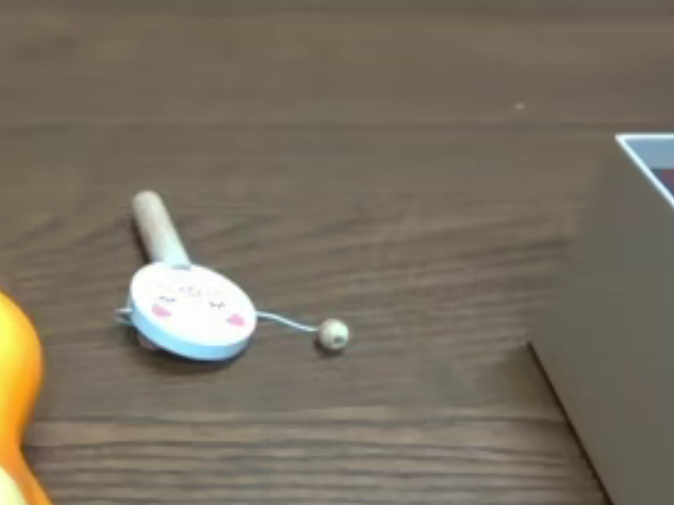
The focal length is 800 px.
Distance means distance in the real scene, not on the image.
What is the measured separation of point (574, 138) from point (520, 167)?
0.049 metres

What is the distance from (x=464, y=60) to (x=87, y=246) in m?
0.294

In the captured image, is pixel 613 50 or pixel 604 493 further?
pixel 613 50

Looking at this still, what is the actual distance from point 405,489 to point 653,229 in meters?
0.109

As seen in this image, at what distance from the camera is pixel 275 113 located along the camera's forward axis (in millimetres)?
451

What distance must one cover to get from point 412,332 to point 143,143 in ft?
0.592

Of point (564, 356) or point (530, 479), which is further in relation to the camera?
point (564, 356)

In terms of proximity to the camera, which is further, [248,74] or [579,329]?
[248,74]

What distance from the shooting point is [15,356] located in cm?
21.5

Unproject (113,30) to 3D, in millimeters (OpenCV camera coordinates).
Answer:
(-147, -145, 517)

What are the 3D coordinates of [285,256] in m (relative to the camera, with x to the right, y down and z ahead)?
(-0.024, 0.002, 0.352)

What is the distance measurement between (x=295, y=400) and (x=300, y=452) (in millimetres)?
23

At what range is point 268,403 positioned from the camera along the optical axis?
11.17 inches

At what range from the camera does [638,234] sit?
0.260 m

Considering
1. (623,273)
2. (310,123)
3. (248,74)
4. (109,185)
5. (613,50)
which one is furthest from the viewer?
(613,50)

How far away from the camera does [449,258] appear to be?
0.366m

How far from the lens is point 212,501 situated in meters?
0.246

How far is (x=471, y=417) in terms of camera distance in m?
0.292

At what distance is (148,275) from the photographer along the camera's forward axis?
0.973 feet

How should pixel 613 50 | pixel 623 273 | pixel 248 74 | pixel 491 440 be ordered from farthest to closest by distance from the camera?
pixel 613 50 → pixel 248 74 → pixel 491 440 → pixel 623 273

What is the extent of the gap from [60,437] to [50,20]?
0.353 metres

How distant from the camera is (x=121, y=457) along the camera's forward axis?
0.835 ft

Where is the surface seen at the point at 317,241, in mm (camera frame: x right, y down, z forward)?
(-10, -5, 363)
